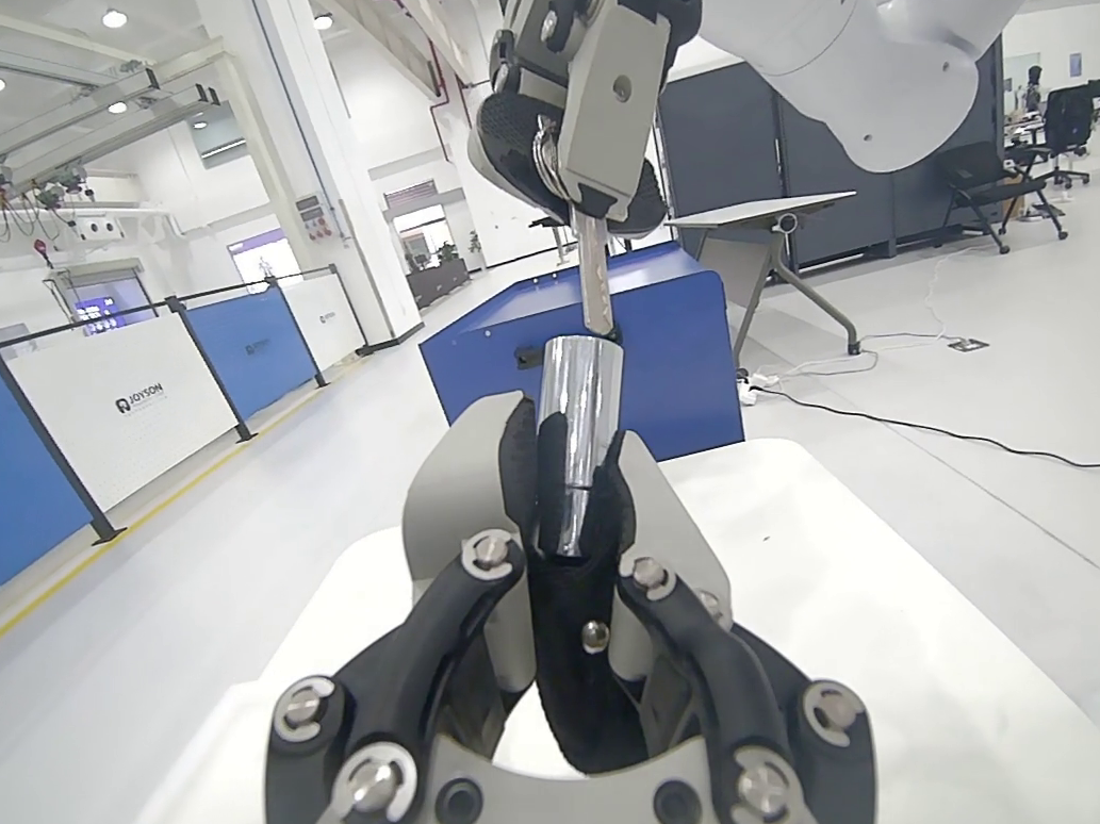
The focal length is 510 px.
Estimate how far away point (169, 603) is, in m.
1.94
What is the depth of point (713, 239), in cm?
269.8
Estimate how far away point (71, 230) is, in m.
5.38
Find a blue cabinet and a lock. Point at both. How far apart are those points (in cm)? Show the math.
Blue cabinet: at (669, 374), depth ≈ 66.3 cm
Lock: at (581, 388), depth ≈ 11.6 cm
Difference in the image plane ≈ 14.6 cm
Depth difference = 66.3 − 11.6 = 54.7 cm
Distance = √(difference in the image plane² + depth difference²) = √(14.6² + 54.7²) = 56.6 cm
